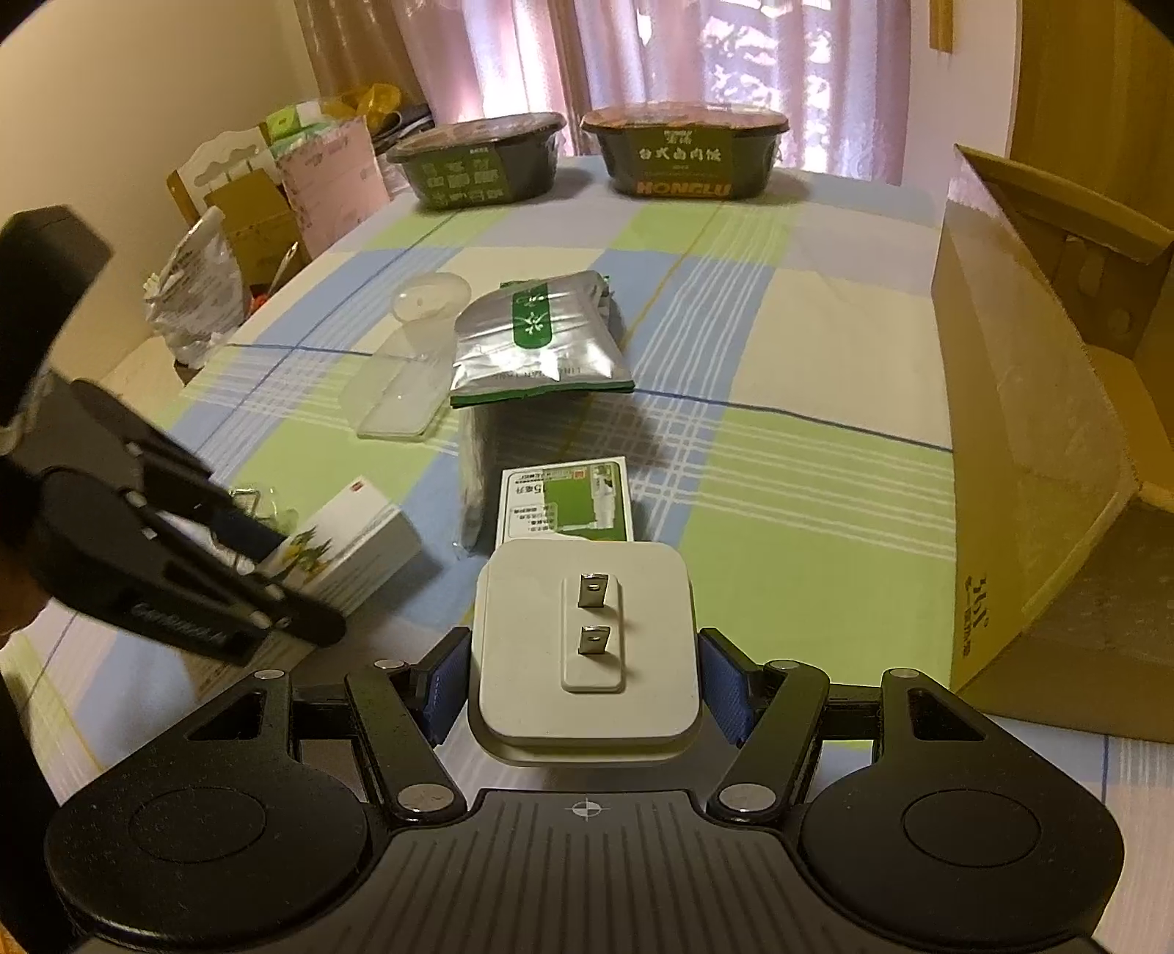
To place the brown cardboard box @ (1017, 260) at the white plug adapter, which direction across the image would it travel, left or right?
Answer: Left.
I need to know whether the white plug adapter is too wide for fingers that open to 10 cm. Is it? Write 1 for yes and 0 for no.
Answer: 0
Within the camera frame, is the brown cardboard box @ (1017, 260) situated up or down from the white plug adapter?
Answer: Up.
